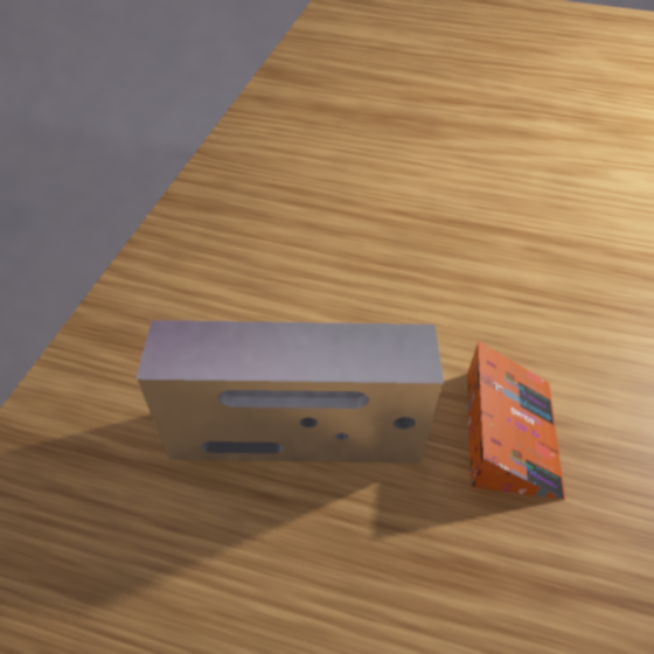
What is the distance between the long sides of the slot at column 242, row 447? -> 0.013m
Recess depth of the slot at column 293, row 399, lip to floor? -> 0.006m
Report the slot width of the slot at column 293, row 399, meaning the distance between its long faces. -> 0.015m
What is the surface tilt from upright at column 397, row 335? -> 90°
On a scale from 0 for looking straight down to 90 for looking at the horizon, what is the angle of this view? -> 41°
